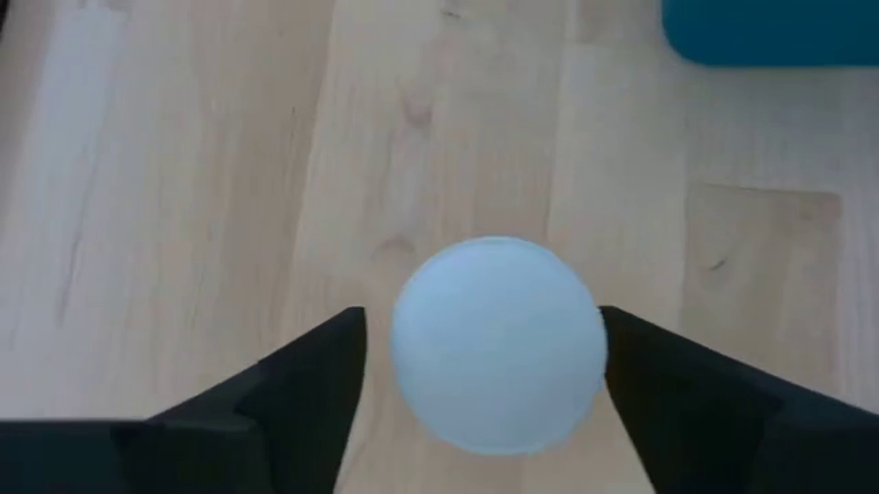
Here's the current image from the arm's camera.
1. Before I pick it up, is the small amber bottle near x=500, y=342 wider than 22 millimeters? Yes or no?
yes
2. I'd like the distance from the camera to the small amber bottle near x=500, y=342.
I'd say 8.8 centimeters.
